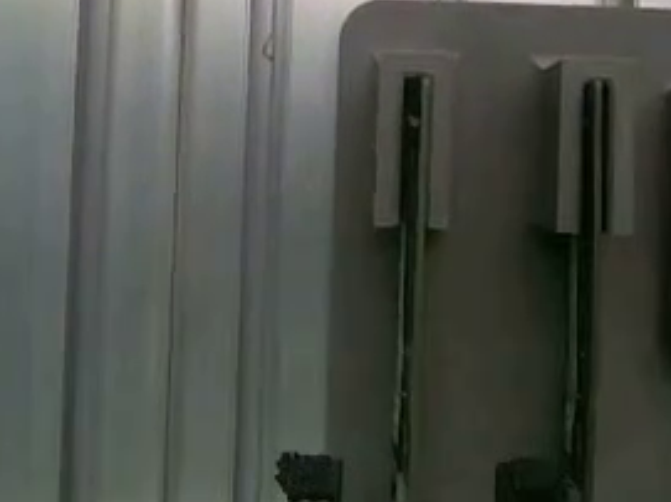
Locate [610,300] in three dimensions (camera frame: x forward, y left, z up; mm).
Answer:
(213, -60, -10)

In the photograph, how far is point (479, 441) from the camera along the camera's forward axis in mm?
217

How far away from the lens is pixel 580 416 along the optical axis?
0.205m

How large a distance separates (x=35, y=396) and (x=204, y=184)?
62 millimetres

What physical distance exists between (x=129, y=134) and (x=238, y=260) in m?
0.039

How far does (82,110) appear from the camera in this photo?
22.6 cm

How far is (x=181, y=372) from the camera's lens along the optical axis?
9.02 inches

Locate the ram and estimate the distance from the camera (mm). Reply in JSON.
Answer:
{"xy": [412, 337], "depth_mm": 209}

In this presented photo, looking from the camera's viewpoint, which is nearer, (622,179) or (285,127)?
(622,179)

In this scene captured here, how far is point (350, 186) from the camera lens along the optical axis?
0.215m

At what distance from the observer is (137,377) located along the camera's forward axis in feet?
0.754

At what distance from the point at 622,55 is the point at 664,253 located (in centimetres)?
4.4

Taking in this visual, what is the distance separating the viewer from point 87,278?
229mm

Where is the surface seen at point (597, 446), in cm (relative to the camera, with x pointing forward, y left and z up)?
(21.6, -5.7, -4.2)

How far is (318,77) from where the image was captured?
0.220 m

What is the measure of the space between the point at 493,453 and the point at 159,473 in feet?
0.249

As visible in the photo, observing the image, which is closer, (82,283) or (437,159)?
(437,159)

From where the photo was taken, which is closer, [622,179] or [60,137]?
[622,179]
